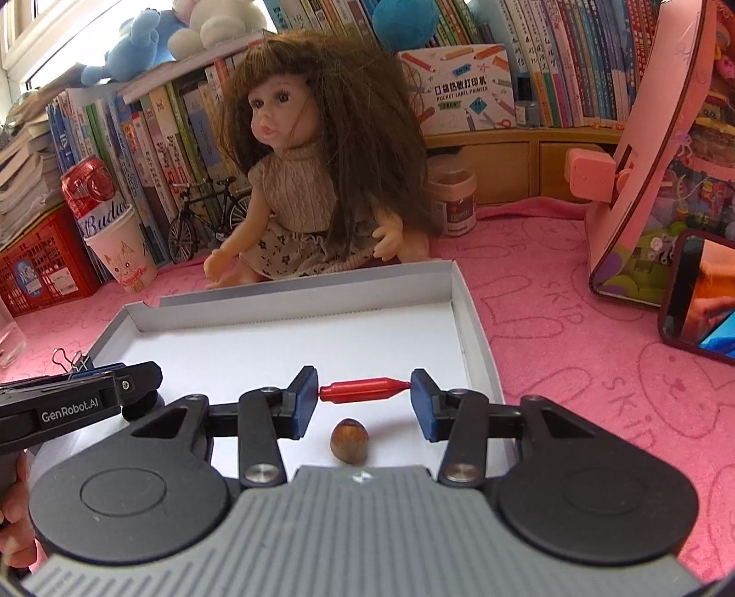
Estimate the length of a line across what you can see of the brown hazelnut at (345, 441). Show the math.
Physical size ≈ 1.8 cm
Edge pixels: (330, 439), (368, 444)
Size in pixels = √((368 - 330)² + (444 - 439)²) = 38 px
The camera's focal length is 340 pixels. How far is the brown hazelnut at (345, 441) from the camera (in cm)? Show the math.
Distance from the camera = focal length × physical size / size in pixels = 340 × 1.8 / 38 = 16.1 cm
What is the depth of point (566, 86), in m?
0.291
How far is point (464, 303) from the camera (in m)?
0.200
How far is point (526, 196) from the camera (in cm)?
34.6
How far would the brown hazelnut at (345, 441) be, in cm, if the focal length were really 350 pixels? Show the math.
Distance from the camera = focal length × physical size / size in pixels = 350 × 1.8 / 38 = 16.6 cm
